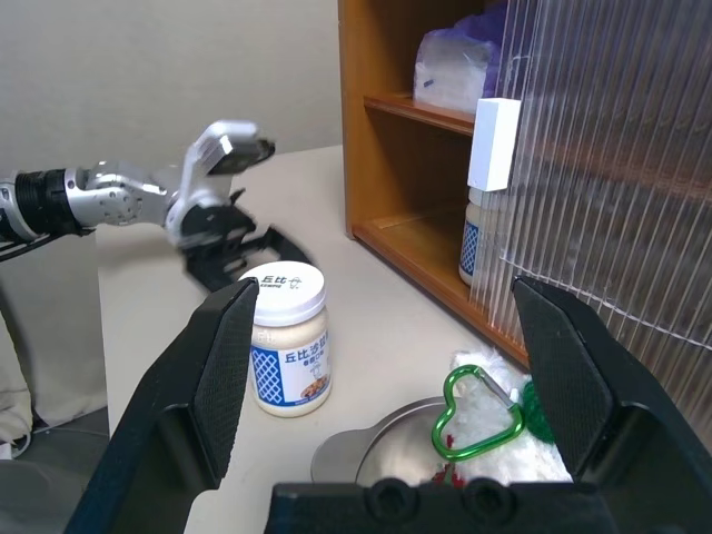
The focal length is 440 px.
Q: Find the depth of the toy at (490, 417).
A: 20.1 cm.
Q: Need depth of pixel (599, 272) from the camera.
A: 25.7 cm.
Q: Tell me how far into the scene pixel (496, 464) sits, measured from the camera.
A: 19.0 cm.
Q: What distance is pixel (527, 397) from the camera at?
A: 19.1 cm.
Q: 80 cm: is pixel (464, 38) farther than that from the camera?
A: No.
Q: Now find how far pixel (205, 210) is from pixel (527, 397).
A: 29.2 cm.
